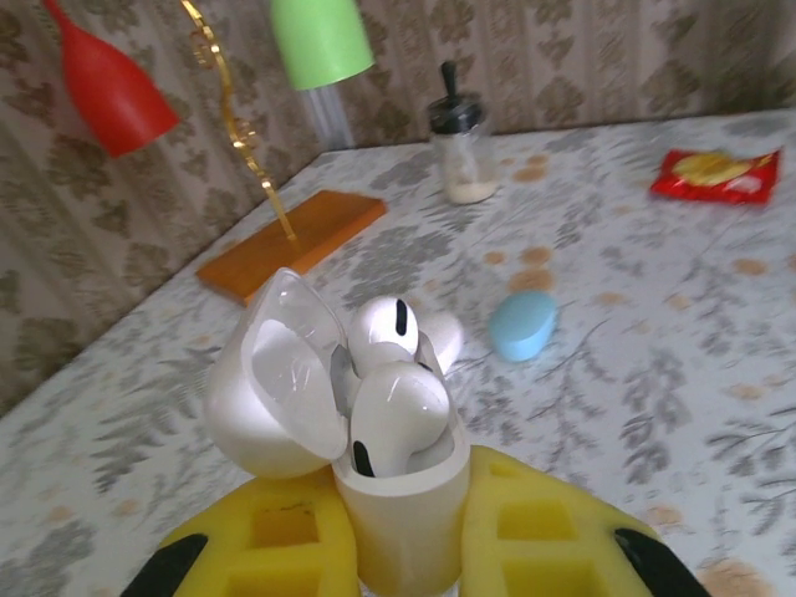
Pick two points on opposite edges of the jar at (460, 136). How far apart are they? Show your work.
Real span ~ 15.2 cm
Edges: (447, 61), (472, 203)
Span in pixels = sqrt((472 - 447)**2 + (203 - 61)**2) = 144 px
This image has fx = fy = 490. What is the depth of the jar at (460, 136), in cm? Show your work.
Depth = focal length * real span / span in pixels = 490 * 15.2 / 144 = 51.7 cm
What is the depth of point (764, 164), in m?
0.433
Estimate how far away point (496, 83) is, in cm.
71.8
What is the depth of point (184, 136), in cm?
63.7
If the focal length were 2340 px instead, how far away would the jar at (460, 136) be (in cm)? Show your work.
Depth = focal length * real span / span in pixels = 2340 * 15.2 / 144 = 247.0 cm
